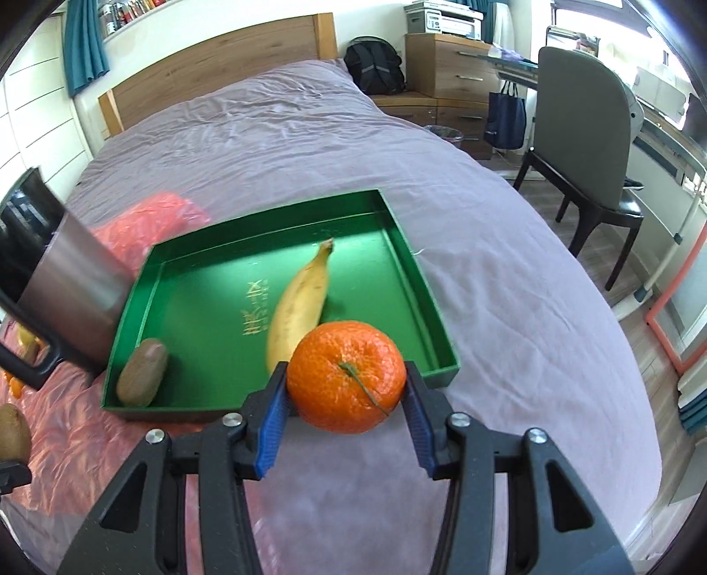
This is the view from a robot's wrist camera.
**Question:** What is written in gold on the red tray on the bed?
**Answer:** The tray with gold writing on it is green, not red.

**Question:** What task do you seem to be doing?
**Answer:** Moving a mandarin with the gripper

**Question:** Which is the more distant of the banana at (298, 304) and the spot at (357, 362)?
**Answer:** the banana at (298, 304)

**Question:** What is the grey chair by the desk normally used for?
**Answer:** Sitting on

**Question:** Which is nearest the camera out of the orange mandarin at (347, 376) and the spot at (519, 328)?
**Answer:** the orange mandarin at (347, 376)

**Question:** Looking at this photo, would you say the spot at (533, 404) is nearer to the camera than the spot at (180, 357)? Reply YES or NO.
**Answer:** YES

